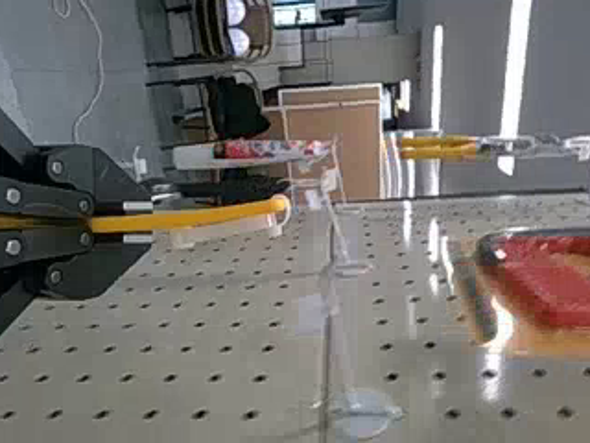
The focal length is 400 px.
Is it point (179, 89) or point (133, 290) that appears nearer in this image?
point (133, 290)

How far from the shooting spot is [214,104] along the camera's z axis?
3009mm

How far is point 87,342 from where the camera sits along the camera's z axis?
0.998 feet

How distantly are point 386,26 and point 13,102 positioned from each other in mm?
4826

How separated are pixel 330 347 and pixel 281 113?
3.337 meters

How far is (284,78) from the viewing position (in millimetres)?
5433

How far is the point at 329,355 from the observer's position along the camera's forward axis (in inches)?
10.66

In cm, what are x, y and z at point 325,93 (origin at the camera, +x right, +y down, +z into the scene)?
(25.9, -108.2, 336.3)

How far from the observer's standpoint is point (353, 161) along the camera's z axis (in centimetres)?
355.6

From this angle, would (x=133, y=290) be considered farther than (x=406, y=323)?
Yes

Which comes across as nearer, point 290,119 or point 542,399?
point 542,399

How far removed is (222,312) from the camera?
1.071ft

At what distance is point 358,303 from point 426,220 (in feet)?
0.664

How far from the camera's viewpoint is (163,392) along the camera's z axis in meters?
0.247

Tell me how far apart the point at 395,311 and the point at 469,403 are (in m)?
0.096

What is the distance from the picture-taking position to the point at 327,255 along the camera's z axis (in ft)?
1.338

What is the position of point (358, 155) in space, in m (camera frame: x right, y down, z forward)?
(0.567, -0.581, 3.533)
